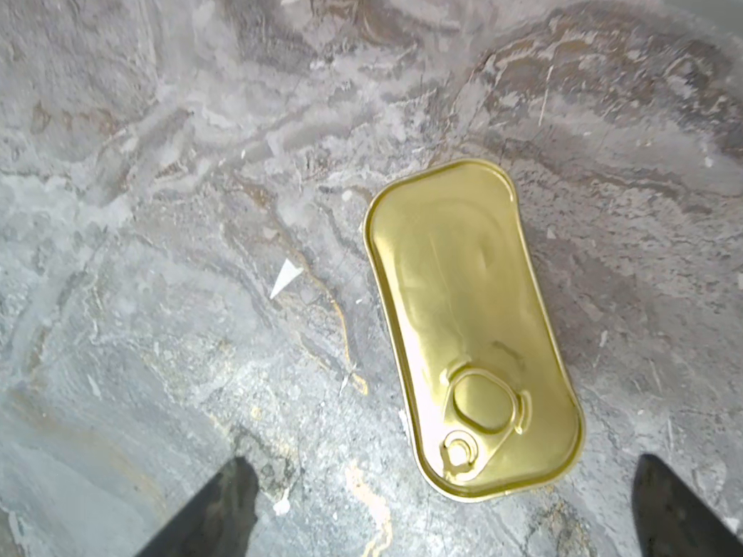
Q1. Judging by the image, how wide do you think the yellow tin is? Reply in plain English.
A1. That'd be about 0.052 m.

